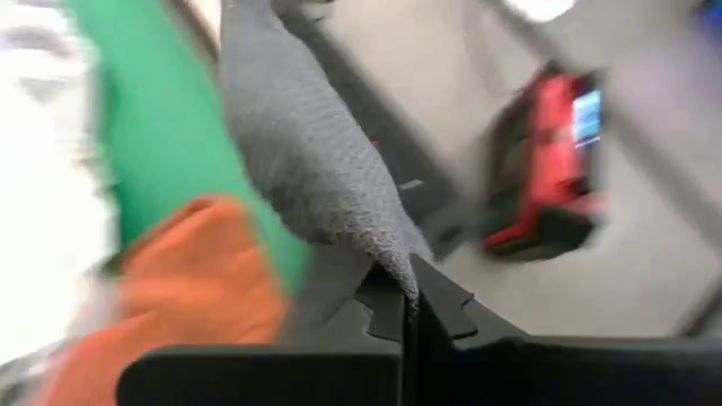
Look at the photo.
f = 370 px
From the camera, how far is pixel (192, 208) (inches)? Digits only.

11

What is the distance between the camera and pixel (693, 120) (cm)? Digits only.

160

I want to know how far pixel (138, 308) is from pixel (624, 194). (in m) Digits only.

1.63

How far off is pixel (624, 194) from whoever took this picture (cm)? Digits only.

138

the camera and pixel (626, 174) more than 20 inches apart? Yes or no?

Yes

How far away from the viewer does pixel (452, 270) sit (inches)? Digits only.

47

